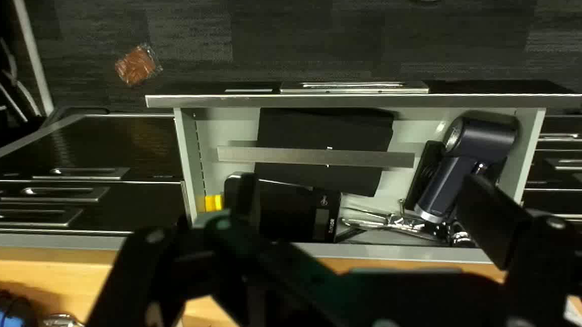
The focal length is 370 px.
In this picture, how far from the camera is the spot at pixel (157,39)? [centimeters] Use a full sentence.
The camera sees the spot at pixel (157,39) at a depth of 141.0 cm.
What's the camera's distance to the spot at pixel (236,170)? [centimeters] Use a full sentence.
Measured from the camera, the spot at pixel (236,170) is 64.4 cm away.
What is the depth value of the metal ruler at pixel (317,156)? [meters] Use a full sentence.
The depth of the metal ruler at pixel (317,156) is 0.577 m.
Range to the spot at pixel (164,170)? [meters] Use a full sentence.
The spot at pixel (164,170) has a depth from the camera of 0.878 m.
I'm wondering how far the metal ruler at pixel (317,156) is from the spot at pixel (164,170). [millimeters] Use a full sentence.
The Euclidean distance from the spot at pixel (164,170) to the metal ruler at pixel (317,156) measures 456 mm.
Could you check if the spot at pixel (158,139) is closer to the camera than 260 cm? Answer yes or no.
yes
